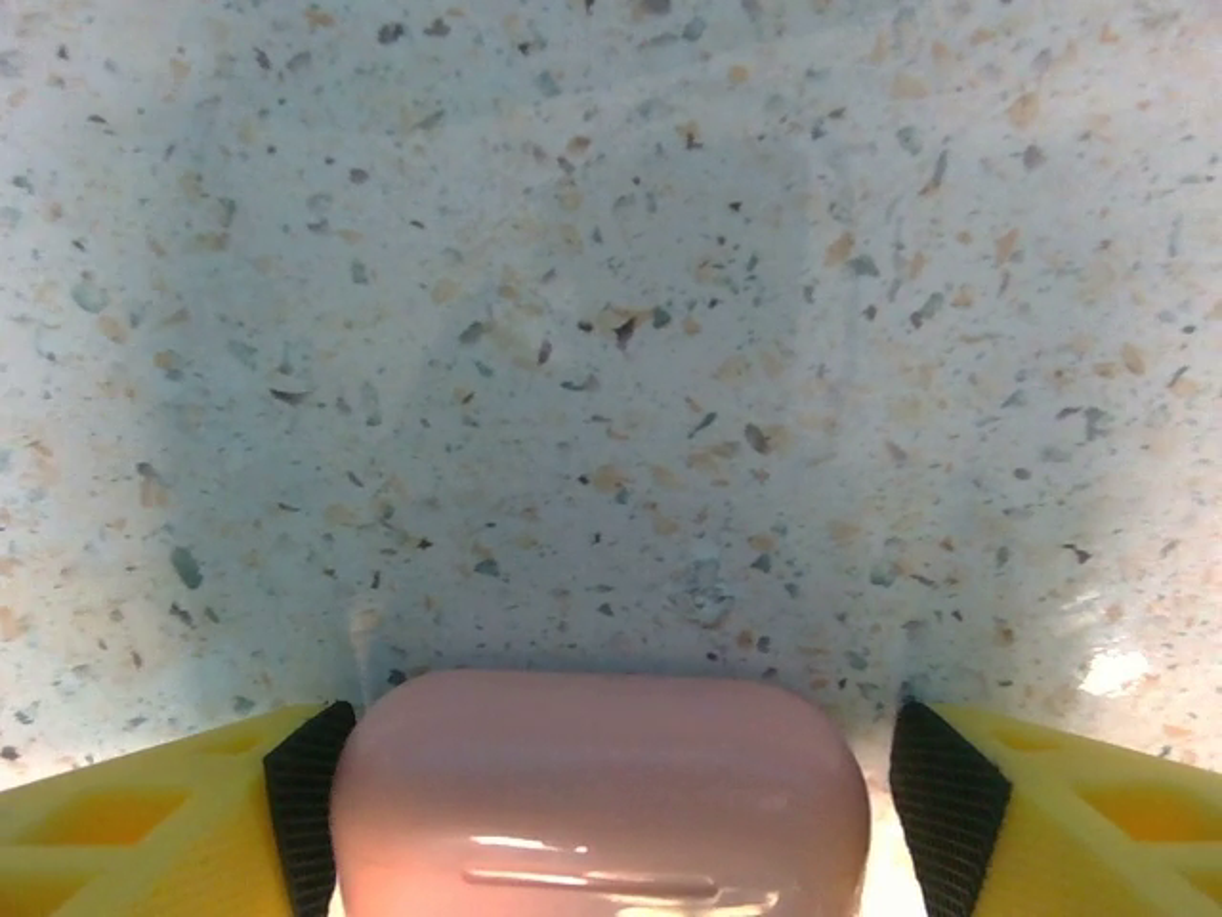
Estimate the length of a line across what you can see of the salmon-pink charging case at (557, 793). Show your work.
Actual size ≈ 5.6 cm
Opposite edges: (333, 793), (865, 793)
Size in the image = 865 - 333 = 532 px
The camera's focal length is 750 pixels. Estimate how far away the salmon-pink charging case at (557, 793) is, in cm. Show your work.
Distance = focal length · actual size / size in the image = 750 · 5.6 / 532 = 7.9 cm
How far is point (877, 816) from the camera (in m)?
0.096
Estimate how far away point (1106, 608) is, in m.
0.086
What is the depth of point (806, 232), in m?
0.077
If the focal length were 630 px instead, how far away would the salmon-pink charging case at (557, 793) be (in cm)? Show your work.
Distance = focal length · actual size / size in the image = 630 · 5.6 / 532 = 6.6 cm
